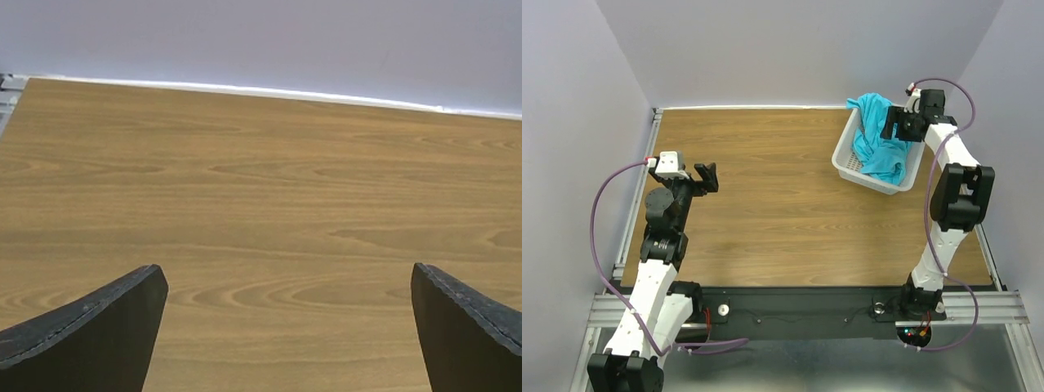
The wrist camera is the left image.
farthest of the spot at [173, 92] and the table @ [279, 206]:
The spot at [173, 92].
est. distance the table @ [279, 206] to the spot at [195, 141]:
0.14m.
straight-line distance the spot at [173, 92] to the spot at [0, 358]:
0.57m.
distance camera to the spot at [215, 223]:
0.48m.
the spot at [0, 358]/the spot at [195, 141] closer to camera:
The spot at [0, 358].
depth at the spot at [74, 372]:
0.09m.
